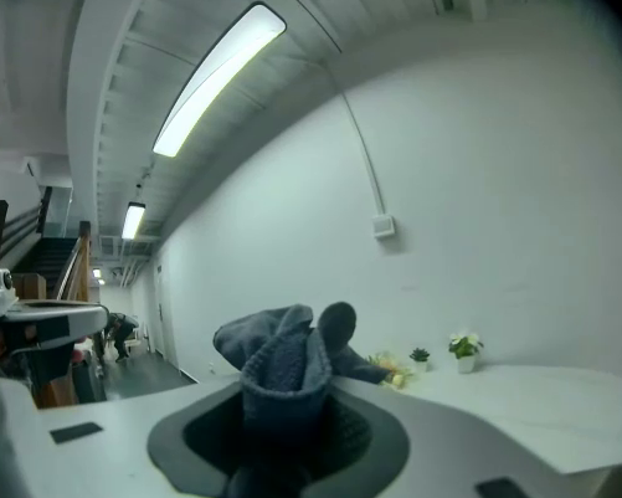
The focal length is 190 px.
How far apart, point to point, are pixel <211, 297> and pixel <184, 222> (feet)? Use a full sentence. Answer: distance from pixel <211, 297> to pixel <184, 222> is roughly 4 ft
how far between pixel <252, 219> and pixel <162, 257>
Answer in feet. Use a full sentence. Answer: The vector from pixel <252, 219> to pixel <162, 257> has a length of 9 ft.
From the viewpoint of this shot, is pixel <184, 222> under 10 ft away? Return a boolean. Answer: True
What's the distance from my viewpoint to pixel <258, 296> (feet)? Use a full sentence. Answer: The camera's distance to pixel <258, 296> comes out to 4 ft.
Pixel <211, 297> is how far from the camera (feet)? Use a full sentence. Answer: Pixel <211, 297> is at a depth of 5 ft.
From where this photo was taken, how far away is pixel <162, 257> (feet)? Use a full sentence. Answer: The estimated depth of pixel <162, 257> from the camera is 9 ft.
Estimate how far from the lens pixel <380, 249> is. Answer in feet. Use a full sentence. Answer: Pixel <380, 249> is at a depth of 3 ft.
